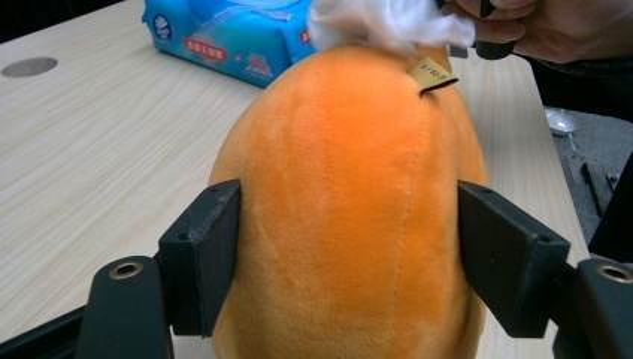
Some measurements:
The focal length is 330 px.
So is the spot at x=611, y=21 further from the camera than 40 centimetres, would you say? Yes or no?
No.
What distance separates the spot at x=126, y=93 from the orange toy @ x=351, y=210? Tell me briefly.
~31.2 centimetres
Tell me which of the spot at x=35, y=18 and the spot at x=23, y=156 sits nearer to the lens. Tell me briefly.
The spot at x=23, y=156 is closer to the camera.
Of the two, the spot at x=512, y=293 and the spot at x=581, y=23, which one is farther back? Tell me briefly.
Farther: the spot at x=581, y=23
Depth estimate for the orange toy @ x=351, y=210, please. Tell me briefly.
Looks like 8.0 centimetres.
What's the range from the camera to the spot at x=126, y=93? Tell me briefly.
The spot at x=126, y=93 sits about 30.9 centimetres away.
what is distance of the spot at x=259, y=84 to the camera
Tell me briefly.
Its depth is about 31.8 centimetres.
